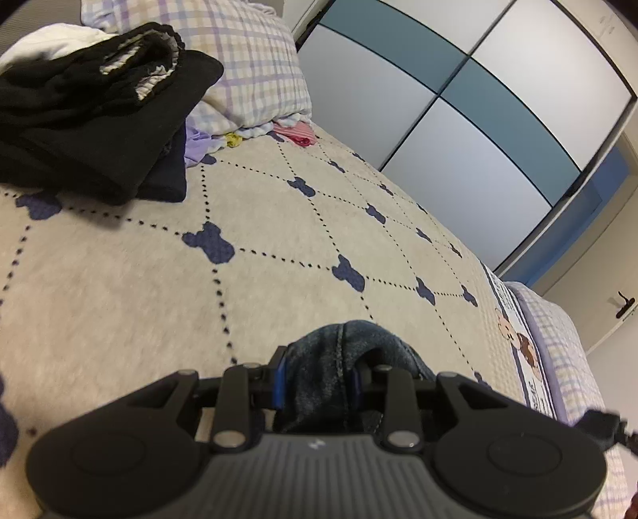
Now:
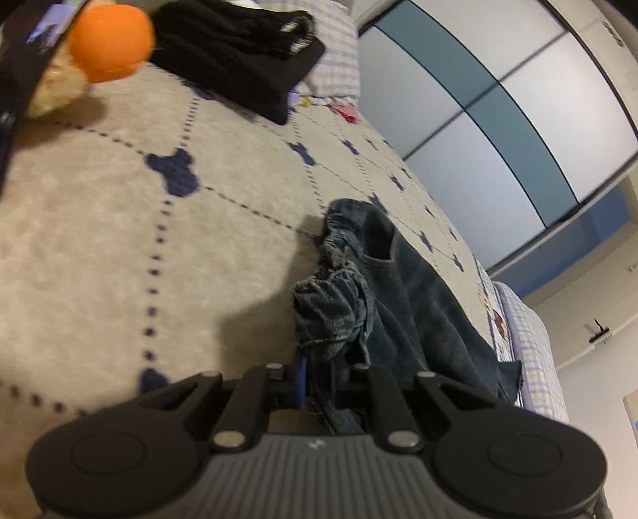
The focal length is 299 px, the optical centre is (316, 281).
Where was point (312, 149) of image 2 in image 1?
[232, 224]
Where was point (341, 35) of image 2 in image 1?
[267, 41]
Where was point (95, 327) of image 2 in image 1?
out of view
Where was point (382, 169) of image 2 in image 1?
[353, 202]
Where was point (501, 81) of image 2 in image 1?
[471, 54]
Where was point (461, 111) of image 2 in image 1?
[436, 97]
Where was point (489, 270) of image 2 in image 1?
[499, 266]
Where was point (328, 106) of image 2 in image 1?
[270, 134]
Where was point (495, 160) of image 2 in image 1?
[484, 145]
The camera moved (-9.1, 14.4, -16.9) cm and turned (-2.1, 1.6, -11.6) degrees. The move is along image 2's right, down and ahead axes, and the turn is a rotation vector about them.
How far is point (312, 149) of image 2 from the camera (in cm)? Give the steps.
Same point in image 1: (232, 224)
Lens distortion: too large to triangulate
Depth by eye ~ 52.7 cm
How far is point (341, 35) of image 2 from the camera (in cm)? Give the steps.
Same point in image 1: (267, 41)
Lens distortion: too large to triangulate
Depth by eye ~ 66.6 cm
